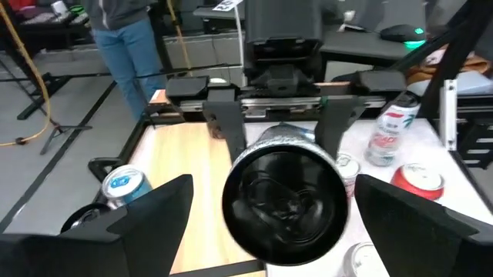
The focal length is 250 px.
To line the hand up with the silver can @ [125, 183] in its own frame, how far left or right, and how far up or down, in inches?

Left by 6.6 inches, then down by 4.0 inches.

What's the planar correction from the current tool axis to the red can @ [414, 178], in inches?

Right by 8.8 inches, then down by 4.4 inches.

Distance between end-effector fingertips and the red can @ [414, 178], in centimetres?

33.0 centimetres.

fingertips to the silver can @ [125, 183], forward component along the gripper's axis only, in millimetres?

182 millimetres.

